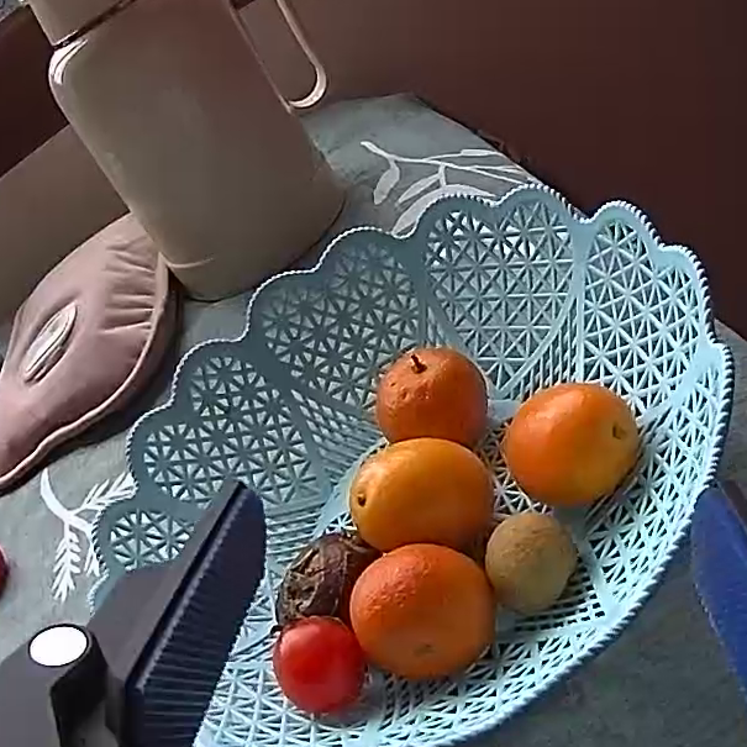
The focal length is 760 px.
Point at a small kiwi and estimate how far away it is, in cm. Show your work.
Location: (531, 561)
Opposite edges: (487, 542), (568, 582)
Span in pixels = √((568 − 487)² + (582 − 542)²) = 90 px
True span ≈ 2.5 cm
Distance = focal length × true span / span in pixels = 760 × 2.5 / 90 = 21.1 cm
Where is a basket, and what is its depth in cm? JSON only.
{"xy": [580, 269], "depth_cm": 26.5}
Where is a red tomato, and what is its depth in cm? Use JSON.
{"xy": [321, 666], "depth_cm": 18.5}
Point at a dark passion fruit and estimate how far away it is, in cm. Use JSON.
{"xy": [324, 573], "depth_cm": 21.4}
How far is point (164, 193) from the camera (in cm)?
41.6
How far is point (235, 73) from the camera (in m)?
0.406
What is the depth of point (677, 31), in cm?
79.8
